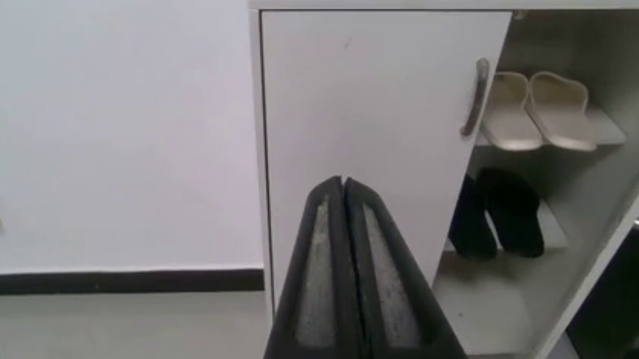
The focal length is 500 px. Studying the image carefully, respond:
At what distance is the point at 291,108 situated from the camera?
0.53 meters

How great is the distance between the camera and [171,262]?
1.08 metres

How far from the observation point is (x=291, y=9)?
46.2cm

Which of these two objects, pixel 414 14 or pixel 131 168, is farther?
pixel 131 168

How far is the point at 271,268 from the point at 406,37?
352 mm

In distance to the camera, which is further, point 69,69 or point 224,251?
point 224,251

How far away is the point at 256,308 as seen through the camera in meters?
1.10

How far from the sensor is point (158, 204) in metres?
0.97

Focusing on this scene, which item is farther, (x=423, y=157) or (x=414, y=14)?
(x=423, y=157)

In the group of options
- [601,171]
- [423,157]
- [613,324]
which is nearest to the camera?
[423,157]

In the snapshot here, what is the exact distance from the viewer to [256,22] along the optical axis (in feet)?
1.48

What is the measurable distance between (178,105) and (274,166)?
338 mm

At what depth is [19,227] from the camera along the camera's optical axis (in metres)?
0.98

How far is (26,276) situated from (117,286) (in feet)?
0.64

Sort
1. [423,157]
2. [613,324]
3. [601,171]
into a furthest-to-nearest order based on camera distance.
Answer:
[613,324], [601,171], [423,157]

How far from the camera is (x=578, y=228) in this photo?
2.627ft

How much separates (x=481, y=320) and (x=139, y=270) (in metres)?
0.73

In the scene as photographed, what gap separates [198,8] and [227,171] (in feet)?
0.98

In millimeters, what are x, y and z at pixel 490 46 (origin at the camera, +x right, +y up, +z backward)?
(168, 131, -512)

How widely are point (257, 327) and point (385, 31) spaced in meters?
0.77

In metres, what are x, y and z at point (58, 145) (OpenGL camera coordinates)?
(-0.460, 0.060, -0.865)

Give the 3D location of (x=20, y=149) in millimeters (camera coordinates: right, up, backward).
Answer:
(-529, 52, -864)

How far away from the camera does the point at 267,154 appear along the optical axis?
55.2 cm
